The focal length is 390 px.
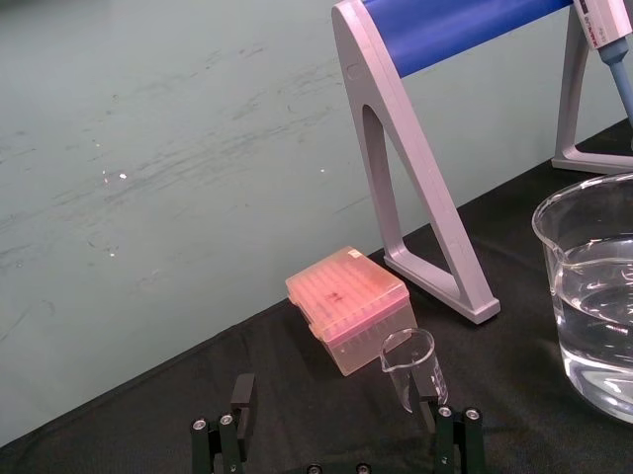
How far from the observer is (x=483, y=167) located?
32.20 inches

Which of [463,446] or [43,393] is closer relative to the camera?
[463,446]

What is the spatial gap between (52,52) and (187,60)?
16.9cm

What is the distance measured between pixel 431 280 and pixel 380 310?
0.08 meters

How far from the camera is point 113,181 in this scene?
58.7cm

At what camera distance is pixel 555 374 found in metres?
0.24

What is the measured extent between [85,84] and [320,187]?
386mm

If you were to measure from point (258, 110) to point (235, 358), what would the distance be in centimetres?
40.7

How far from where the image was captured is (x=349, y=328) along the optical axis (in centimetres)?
28.7

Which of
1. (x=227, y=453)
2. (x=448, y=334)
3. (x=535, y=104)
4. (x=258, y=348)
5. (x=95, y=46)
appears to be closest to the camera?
(x=227, y=453)

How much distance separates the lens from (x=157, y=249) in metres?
0.65

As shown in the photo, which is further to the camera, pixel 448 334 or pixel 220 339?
pixel 220 339

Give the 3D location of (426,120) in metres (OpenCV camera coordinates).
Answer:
(0.201, -0.219, 0.737)

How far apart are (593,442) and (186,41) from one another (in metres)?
0.62

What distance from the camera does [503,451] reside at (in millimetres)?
214

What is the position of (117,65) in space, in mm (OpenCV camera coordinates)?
(-282, -239, 540)

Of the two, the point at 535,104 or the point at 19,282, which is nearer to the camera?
the point at 19,282

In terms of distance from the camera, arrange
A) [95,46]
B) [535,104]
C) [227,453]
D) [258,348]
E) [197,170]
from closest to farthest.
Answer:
[227,453] → [258,348] → [95,46] → [197,170] → [535,104]

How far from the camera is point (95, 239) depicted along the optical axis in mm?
608

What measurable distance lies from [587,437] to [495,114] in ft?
2.34

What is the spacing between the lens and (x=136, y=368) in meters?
0.70

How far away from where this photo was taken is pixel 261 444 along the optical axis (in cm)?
27.9

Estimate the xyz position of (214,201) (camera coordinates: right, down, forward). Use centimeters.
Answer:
(-17.5, -5.8, 65.0)
